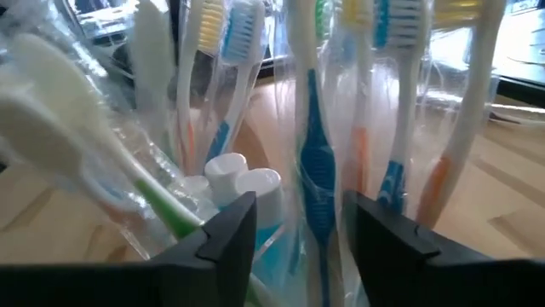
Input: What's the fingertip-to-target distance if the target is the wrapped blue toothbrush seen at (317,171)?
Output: approx 1.9 cm
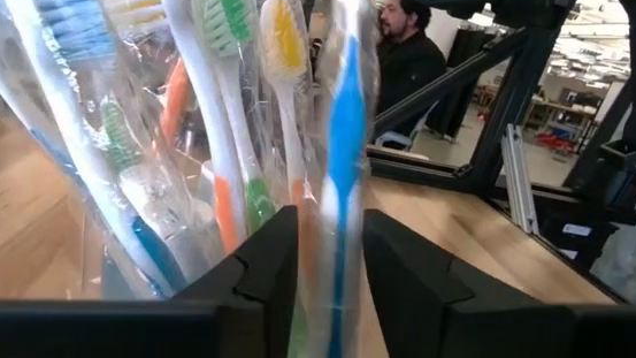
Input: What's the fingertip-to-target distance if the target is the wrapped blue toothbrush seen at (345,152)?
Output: approx 2.7 cm
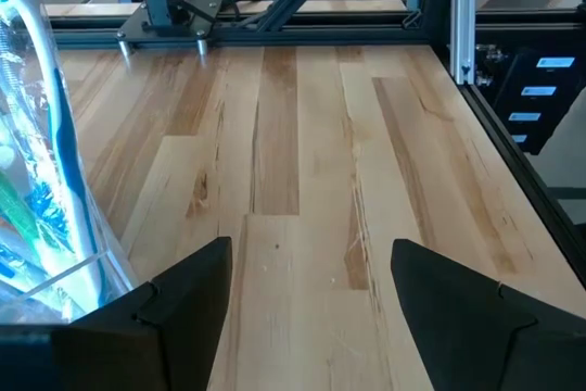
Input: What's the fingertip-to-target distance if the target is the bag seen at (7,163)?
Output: approx 15.3 cm
